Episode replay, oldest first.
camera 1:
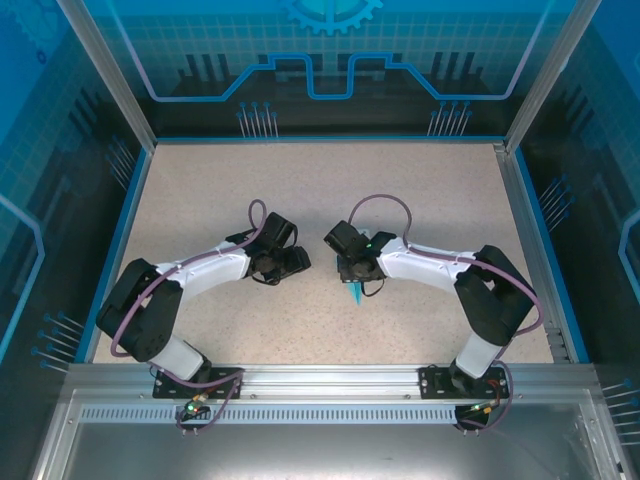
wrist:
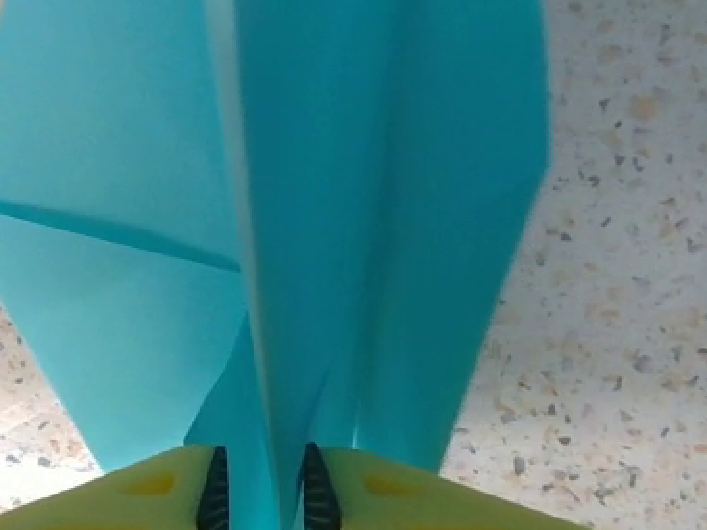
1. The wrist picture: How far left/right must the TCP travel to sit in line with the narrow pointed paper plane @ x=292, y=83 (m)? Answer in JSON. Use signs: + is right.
{"right_m": 0.004}
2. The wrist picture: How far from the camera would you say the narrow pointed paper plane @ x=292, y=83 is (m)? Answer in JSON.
{"value_m": 0.116}
